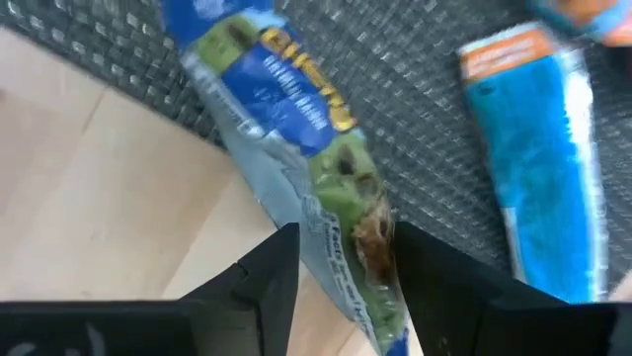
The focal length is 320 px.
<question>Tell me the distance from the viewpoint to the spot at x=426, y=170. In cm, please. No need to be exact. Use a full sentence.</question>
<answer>Seen from the camera, the spot at x=426, y=170 lies at a depth of 12 centimetres.</answer>
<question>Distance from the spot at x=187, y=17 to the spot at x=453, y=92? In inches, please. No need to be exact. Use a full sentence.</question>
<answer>The Euclidean distance from the spot at x=453, y=92 to the spot at x=187, y=17 measures 4 inches.</answer>
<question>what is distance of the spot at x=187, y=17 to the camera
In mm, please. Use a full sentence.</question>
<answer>Seen from the camera, the spot at x=187, y=17 lies at a depth of 70 millimetres.</answer>
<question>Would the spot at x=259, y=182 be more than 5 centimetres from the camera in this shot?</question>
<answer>Yes.</answer>
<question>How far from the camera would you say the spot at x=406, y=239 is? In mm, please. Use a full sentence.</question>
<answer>The estimated depth of the spot at x=406, y=239 from the camera is 95 millimetres.</answer>
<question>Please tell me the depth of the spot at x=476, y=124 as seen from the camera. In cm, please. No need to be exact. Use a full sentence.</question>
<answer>Along the camera's viewing axis, the spot at x=476, y=124 is 12 centimetres out.</answer>
